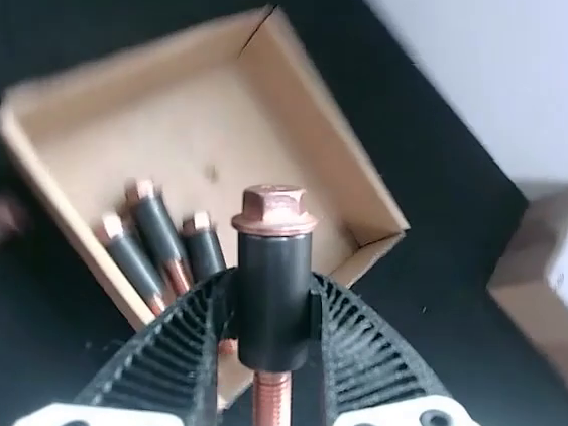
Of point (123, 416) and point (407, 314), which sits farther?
point (407, 314)

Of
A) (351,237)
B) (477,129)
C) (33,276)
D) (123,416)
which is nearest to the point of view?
(123,416)

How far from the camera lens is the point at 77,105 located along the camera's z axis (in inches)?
9.23

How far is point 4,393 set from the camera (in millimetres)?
208

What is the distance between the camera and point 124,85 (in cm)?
25.1

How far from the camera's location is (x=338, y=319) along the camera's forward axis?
110mm

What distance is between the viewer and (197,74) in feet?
0.98

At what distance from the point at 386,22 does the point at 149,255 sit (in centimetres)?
33.7

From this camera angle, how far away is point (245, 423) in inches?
10.04

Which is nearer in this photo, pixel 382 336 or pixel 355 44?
pixel 382 336

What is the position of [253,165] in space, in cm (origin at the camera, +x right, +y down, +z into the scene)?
(-2.0, -3.2, 30.1)

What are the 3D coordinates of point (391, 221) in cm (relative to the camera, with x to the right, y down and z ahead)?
(7.6, 0.6, 32.1)

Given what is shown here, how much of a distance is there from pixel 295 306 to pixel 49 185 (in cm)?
14.1

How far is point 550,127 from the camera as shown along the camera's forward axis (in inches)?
16.45

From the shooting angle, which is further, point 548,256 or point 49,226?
point 548,256

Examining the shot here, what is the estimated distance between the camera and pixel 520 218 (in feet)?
1.46

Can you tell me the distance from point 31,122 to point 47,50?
7.6cm

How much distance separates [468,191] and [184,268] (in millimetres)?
281

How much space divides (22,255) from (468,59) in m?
0.40

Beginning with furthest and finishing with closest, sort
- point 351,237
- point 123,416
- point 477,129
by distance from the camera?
point 477,129, point 351,237, point 123,416

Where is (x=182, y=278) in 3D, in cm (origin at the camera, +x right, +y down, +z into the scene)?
(-5.6, 3.5, 25.1)

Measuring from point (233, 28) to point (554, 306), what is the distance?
31.4 cm

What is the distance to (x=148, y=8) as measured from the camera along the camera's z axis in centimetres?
31.9
